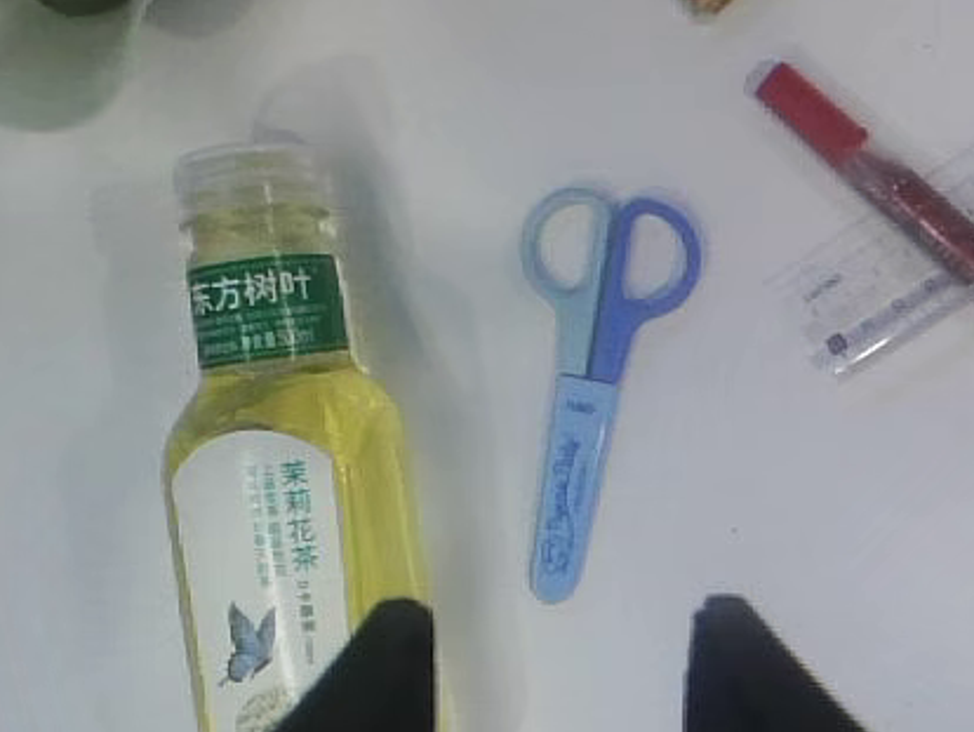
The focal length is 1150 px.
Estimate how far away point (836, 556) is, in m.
0.34
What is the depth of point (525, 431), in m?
0.35
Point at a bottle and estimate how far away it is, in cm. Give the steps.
Position in the image: (288, 488)
Endpoints: (165, 471), (402, 436)
Span in pixels = √((402 - 165)² + (471 - 436)²) = 240 px
Physical span ≈ 6.5 cm
Depth = focal length · physical span / span in pixels = 1150 · 6.5 / 240 = 31.1 cm
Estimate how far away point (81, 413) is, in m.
0.37
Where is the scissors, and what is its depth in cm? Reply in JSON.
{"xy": [601, 318], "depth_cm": 34.4}
